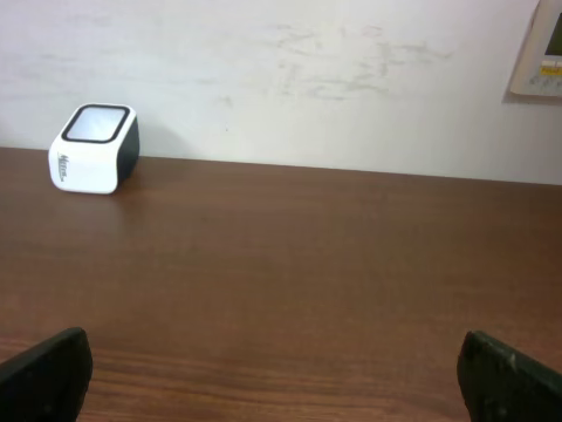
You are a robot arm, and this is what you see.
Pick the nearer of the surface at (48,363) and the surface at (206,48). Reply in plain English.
Depth-wise, of the surface at (48,363) and the surface at (206,48), the nearer is the surface at (48,363).

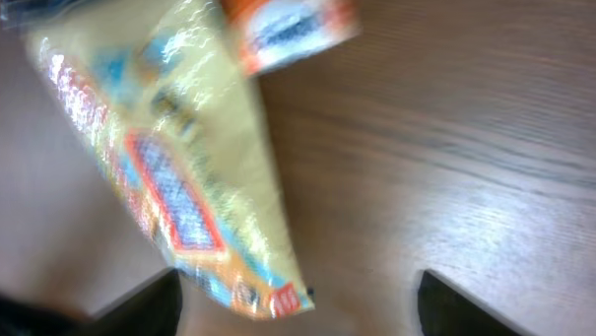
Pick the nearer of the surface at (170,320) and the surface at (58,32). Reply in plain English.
Depth-wise, of the surface at (170,320) and the surface at (58,32), the nearer is the surface at (170,320).

